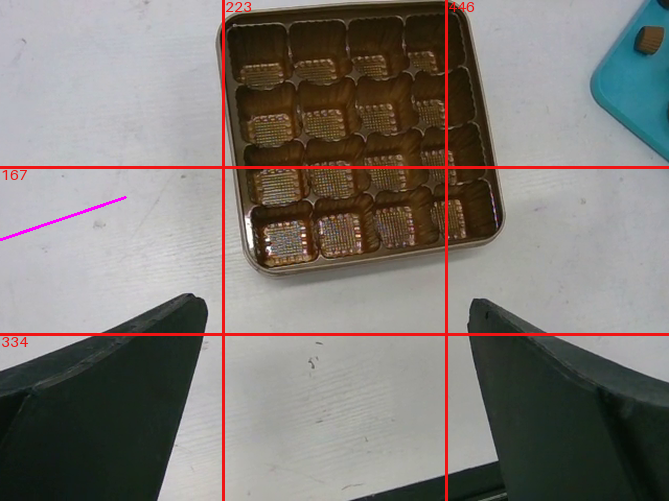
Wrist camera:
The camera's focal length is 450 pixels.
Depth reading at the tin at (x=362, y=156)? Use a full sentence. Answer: The z-distance from the camera to the tin at (x=362, y=156) is 35 centimeters.
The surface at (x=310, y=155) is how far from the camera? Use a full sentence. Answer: The distance between the lens and the surface at (x=310, y=155) is 35 centimeters.
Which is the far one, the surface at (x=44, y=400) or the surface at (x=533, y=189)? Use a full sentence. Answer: Of the pair the surface at (x=44, y=400) and the surface at (x=533, y=189), the one farther out is the surface at (x=533, y=189).
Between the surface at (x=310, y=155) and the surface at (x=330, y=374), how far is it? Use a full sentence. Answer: Measured point to point, the surface at (x=330, y=374) and the surface at (x=310, y=155) are 17 centimeters apart.
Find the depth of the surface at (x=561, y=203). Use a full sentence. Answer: In this image, the depth of the surface at (x=561, y=203) is roughly 38 centimeters.
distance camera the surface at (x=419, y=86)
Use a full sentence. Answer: The image puts the surface at (x=419, y=86) at a depth of 35 centimeters.
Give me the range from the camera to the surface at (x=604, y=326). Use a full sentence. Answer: The camera sees the surface at (x=604, y=326) at a depth of 37 centimeters.
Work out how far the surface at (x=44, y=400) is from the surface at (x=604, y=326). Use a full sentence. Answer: The Euclidean distance from the surface at (x=44, y=400) to the surface at (x=604, y=326) measures 41 centimeters.
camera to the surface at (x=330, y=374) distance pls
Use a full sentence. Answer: The surface at (x=330, y=374) appears at a camera distance of 35 centimeters.
